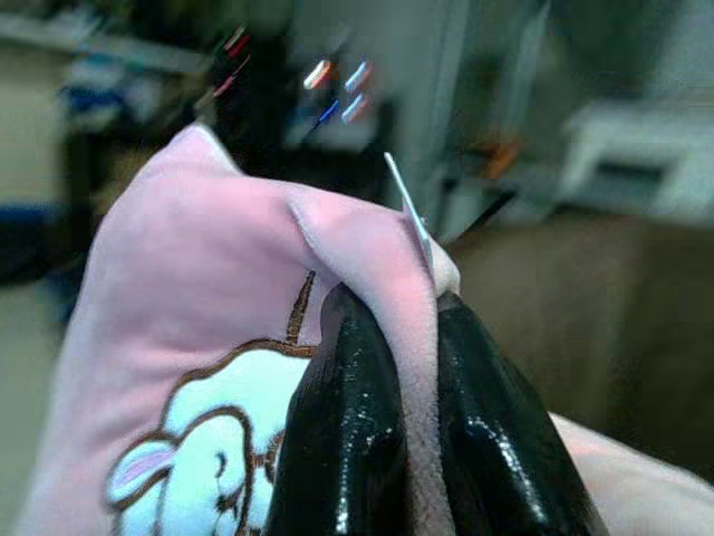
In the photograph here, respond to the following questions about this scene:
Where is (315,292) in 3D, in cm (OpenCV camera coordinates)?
(-1.1, 0.7, 11.7)

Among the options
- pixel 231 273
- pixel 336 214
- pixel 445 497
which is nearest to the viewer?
pixel 445 497

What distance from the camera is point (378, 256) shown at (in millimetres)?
83

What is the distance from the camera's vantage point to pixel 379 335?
0.237ft

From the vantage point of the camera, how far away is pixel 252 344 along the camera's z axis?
0.127 meters

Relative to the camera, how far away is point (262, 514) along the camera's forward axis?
0.344 ft

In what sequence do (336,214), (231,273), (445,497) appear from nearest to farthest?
(445,497), (336,214), (231,273)

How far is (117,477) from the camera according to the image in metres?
0.129

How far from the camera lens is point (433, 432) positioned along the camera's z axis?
64 mm

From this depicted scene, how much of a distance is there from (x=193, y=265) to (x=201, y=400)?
38 mm

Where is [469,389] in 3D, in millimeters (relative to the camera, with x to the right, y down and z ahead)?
(15, 17, 61)

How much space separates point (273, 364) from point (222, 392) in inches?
0.69

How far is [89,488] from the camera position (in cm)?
13.4

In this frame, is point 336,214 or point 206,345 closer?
point 336,214

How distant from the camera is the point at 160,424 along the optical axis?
0.130 metres

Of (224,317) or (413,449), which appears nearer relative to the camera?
(413,449)

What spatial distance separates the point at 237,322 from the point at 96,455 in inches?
2.47

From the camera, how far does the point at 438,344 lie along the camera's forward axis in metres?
0.070

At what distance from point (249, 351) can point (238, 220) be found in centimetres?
3.7

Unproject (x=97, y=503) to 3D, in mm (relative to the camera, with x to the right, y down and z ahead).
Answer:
(-76, 69, 130)

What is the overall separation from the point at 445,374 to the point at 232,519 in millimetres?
77

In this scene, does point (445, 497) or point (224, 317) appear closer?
point (445, 497)
